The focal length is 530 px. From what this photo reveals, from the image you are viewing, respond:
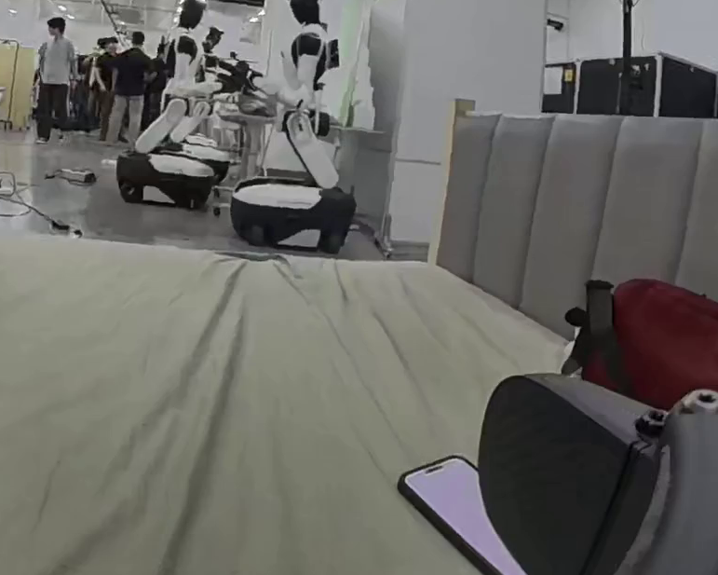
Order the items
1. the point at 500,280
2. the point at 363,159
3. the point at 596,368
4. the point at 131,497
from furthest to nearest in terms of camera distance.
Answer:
1. the point at 363,159
2. the point at 500,280
3. the point at 596,368
4. the point at 131,497

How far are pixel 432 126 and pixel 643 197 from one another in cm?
258.0

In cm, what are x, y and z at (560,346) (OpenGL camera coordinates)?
(32.0, -10.7, -83.7)

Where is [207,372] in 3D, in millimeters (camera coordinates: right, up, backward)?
(-168, -102, -601)

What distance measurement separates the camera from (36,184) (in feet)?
11.08

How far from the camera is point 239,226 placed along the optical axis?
3017 mm

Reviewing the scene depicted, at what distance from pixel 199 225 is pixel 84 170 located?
1823 millimetres

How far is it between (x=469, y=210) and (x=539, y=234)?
0.23 meters

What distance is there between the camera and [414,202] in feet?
10.78

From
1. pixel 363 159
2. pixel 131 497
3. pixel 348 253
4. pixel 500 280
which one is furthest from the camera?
pixel 363 159

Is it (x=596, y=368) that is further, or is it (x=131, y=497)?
(x=596, y=368)

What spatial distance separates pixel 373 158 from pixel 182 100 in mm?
1423

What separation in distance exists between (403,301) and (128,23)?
7.33 m

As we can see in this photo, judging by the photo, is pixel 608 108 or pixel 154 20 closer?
pixel 608 108

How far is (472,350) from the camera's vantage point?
2.600 ft

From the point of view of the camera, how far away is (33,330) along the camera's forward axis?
22.42 inches

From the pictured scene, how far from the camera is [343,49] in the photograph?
359.3 centimetres

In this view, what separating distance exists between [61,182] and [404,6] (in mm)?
2872

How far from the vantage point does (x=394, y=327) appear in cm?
84.3

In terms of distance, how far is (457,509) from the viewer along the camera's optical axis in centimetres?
44.5

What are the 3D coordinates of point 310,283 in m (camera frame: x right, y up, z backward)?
(-0.087, 0.007, -0.982)

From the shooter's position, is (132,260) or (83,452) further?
(132,260)

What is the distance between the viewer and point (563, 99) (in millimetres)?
4377
